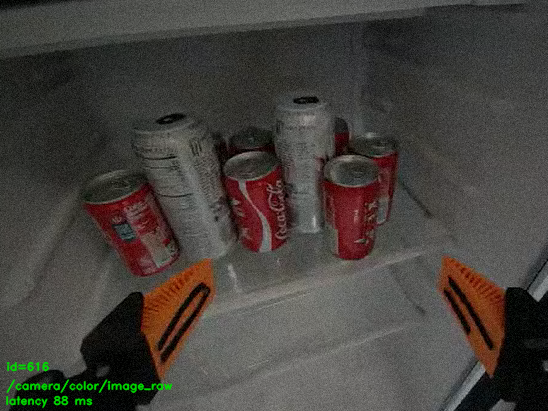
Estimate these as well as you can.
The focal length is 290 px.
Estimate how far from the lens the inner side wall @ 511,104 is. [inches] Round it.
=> Roughly 8 in.
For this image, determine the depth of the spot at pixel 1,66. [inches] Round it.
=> Roughly 11 in.
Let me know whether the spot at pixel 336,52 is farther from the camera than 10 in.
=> Yes.
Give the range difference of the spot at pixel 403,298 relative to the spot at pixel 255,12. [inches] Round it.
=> Roughly 11 in.
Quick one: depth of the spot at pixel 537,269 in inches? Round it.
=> Roughly 9 in.
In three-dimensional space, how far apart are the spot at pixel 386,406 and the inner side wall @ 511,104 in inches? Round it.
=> Roughly 21 in.
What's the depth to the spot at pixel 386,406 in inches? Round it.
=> Roughly 20 in.
